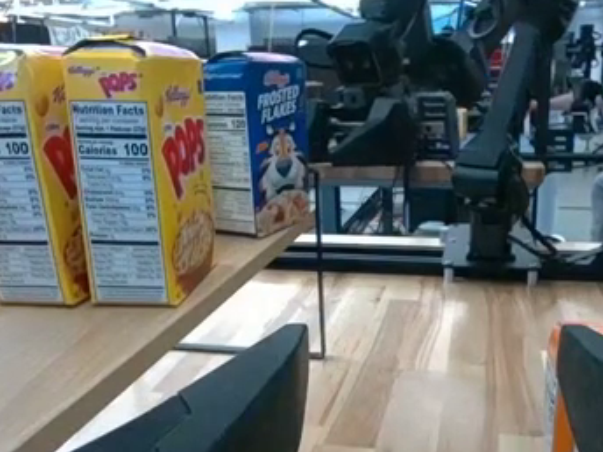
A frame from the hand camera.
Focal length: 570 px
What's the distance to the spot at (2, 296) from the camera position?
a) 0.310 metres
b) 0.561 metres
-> a
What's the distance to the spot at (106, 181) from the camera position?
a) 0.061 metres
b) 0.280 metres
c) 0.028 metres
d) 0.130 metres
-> b
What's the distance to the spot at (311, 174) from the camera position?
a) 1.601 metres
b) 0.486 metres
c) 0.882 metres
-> b
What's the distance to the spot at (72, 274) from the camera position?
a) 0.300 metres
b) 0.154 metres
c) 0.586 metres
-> a
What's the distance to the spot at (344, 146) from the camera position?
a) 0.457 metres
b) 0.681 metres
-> a
